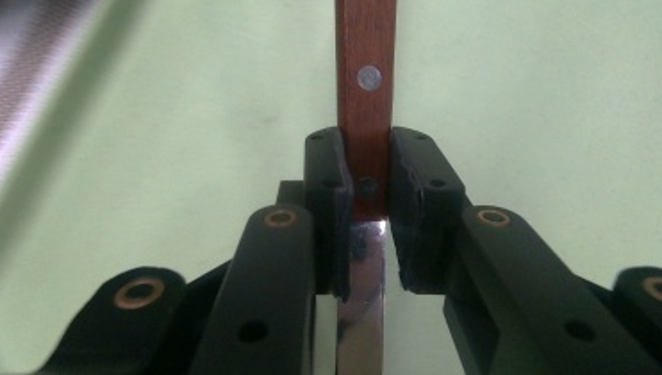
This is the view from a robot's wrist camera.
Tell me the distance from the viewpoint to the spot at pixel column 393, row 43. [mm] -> The camera is 92 millimetres from the spot at pixel column 393, row 43.
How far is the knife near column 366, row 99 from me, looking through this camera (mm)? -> Looks like 95 millimetres.
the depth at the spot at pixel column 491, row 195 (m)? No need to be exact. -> Approximately 0.14 metres.
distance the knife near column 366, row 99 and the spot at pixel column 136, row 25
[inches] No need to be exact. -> Somewhere around 4 inches.
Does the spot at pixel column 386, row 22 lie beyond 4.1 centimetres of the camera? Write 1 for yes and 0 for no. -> 1
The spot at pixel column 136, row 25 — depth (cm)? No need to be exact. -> The camera is 13 centimetres from the spot at pixel column 136, row 25.
